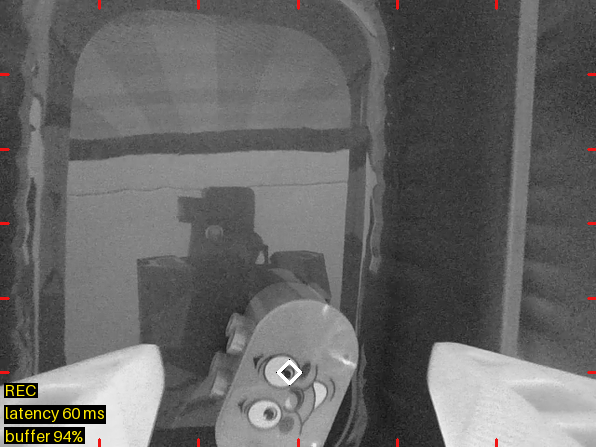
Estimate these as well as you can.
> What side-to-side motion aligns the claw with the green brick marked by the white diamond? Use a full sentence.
The TCP must translate sideways to align with the green brick marked by the white diamond, by 0.2 cm to the left.
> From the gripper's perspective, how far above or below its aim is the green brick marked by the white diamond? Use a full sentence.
The gripper's vertical error to the green brick marked by the white diamond, expressed in its own frame, is 2.1 cm down.
